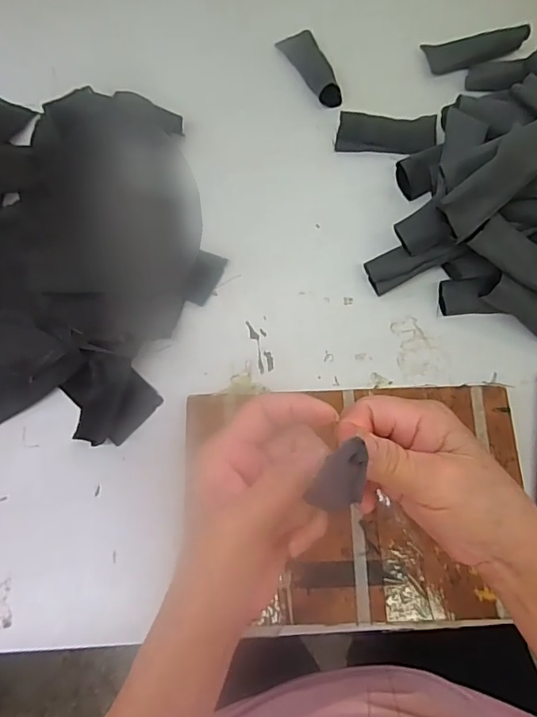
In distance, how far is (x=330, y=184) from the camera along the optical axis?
509mm

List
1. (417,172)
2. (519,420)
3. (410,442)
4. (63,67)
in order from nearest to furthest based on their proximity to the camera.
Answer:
1. (410,442)
2. (519,420)
3. (417,172)
4. (63,67)

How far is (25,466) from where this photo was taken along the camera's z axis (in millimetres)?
435

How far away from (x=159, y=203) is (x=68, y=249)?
0.10 m

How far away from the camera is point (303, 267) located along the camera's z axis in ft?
1.58

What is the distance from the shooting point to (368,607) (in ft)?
1.24

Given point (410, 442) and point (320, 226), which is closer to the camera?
point (410, 442)

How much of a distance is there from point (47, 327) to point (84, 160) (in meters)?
0.19

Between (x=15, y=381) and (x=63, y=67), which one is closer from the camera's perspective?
(x=15, y=381)

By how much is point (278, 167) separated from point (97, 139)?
0.615ft

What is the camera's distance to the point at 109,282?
463 mm

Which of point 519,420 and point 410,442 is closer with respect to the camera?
point 410,442

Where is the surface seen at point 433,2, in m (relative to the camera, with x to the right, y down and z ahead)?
(0.190, -0.408, 0.561)

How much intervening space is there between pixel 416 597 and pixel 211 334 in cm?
27.3

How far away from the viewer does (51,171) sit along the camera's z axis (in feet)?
1.69

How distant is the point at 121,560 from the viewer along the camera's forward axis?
0.41m

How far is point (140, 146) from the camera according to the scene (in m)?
0.52

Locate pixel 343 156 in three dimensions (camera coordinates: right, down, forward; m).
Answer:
(0.079, -0.211, 0.518)

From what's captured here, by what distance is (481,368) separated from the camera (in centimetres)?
43.9

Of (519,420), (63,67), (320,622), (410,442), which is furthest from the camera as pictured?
(63,67)

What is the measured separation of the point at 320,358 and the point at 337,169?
20.8 cm

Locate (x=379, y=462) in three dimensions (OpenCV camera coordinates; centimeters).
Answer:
(5.5, 5.2, 24.9)

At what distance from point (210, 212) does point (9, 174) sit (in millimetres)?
208
